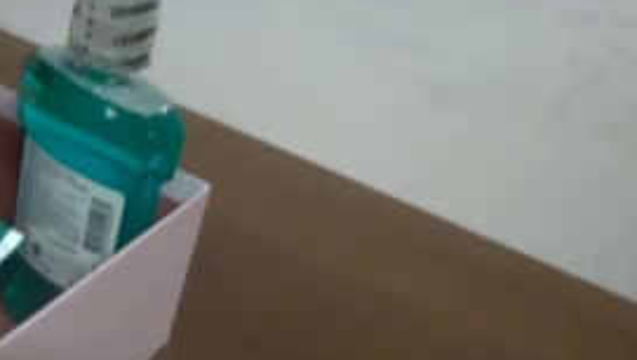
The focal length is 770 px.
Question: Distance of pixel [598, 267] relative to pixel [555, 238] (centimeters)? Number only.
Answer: 4.1

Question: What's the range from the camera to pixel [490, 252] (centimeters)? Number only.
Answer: 61.2

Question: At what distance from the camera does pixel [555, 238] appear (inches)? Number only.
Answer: 24.5

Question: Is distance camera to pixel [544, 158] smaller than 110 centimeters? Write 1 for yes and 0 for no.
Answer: 1

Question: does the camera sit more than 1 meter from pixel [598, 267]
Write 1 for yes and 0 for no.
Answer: 0

